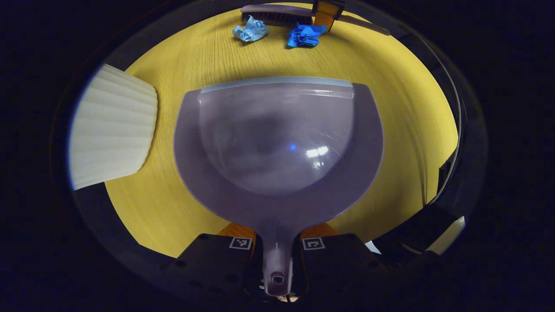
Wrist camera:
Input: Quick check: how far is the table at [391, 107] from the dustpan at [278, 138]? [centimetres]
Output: 20.2 cm
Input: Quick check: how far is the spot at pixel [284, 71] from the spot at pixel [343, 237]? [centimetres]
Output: 21.1 cm
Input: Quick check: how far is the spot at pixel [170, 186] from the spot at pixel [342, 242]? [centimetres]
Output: 21.9 cm
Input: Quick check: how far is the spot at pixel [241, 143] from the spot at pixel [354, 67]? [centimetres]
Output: 21.6 cm
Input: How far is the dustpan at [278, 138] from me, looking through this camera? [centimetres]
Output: 14.1 cm
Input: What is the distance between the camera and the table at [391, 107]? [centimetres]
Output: 15.9 cm
